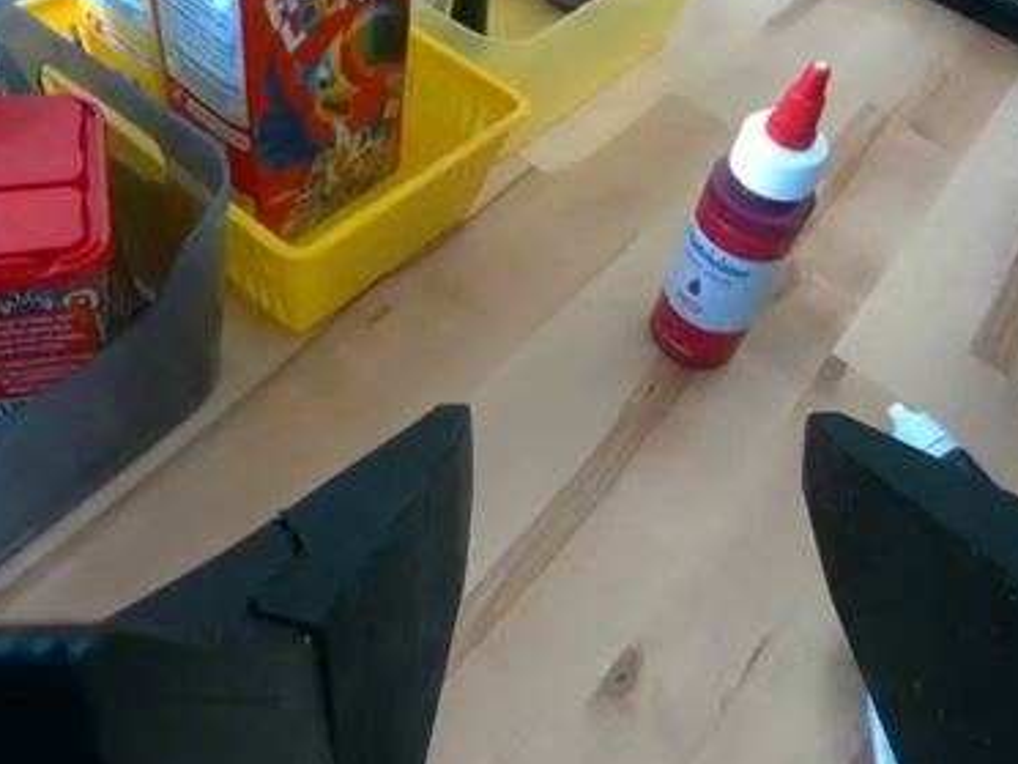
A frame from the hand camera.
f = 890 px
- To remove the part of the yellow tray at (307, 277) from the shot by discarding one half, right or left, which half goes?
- Left.
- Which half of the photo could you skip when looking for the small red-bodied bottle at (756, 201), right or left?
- Left.
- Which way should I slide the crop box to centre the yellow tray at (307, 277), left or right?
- Left.
